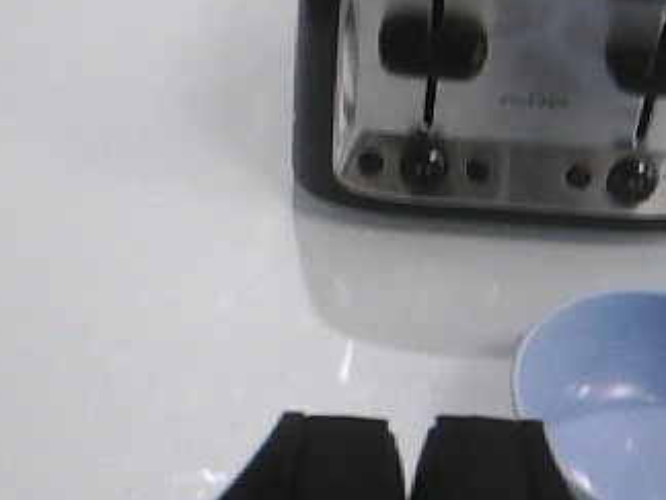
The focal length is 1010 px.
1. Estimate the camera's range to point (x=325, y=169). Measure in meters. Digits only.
0.565
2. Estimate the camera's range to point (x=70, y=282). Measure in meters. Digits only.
0.555
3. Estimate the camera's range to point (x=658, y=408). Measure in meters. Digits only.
0.472
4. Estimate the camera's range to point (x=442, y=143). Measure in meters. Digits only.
0.549
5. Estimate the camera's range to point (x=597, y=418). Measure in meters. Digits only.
0.470
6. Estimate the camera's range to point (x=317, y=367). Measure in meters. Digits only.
0.508
